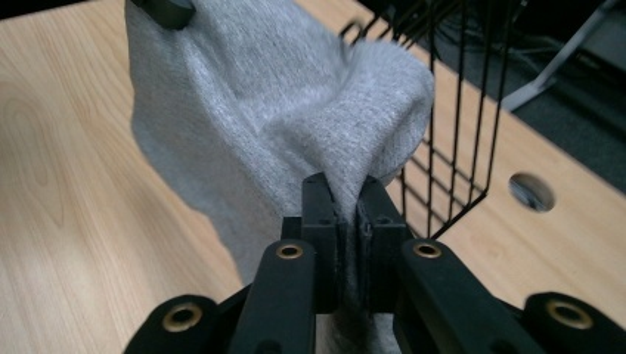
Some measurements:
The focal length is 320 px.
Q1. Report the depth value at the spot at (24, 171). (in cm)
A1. Approx. 29.0 cm

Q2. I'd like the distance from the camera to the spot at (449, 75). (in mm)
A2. Approx. 438 mm

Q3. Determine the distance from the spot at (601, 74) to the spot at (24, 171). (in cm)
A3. Approx. 223.1 cm

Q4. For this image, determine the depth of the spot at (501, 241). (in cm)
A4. Approx. 30.5 cm

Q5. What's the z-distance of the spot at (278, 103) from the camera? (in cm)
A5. Approx. 15.8 cm

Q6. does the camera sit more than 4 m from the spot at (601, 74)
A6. No

